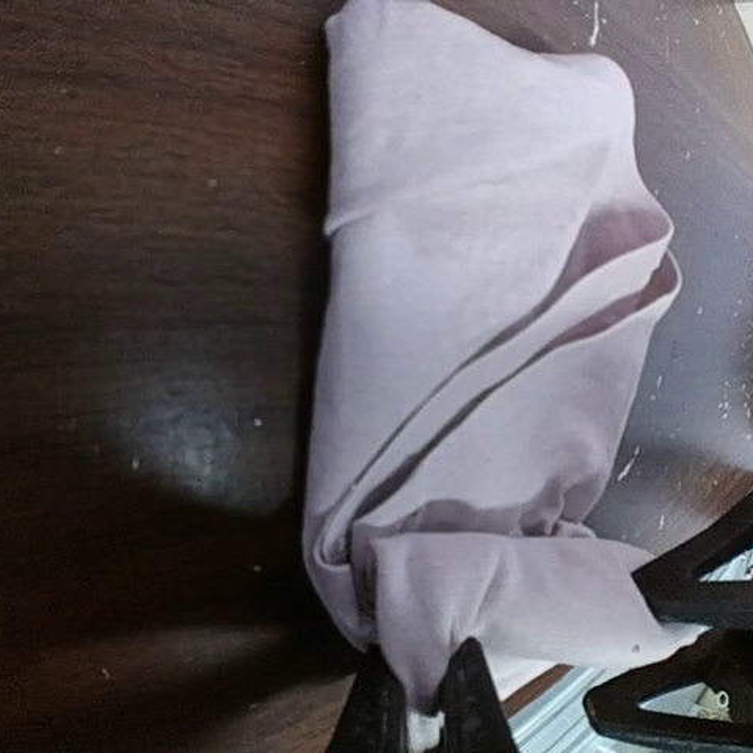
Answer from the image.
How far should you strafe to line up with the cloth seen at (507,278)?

Right: 0.6 inches

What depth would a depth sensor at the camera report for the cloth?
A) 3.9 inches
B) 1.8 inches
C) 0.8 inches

A

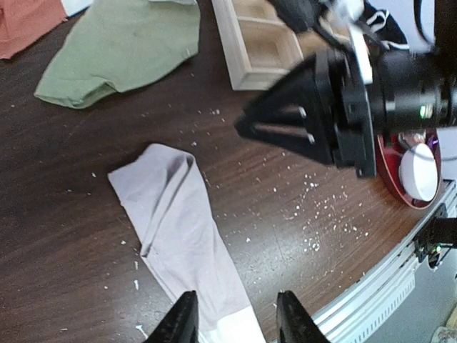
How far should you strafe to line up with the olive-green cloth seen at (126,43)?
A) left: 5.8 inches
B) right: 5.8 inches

A

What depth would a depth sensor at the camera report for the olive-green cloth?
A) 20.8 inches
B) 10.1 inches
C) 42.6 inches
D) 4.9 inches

B

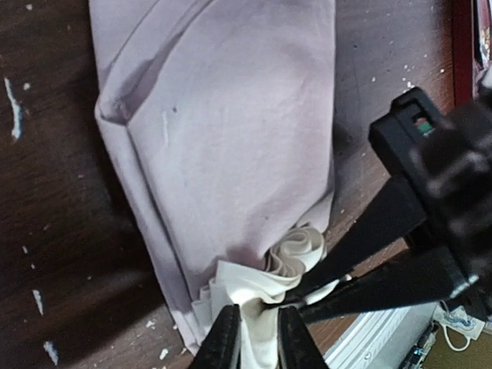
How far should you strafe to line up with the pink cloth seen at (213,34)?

Left: 0.6 inches

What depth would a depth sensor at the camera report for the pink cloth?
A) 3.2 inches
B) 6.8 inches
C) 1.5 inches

A

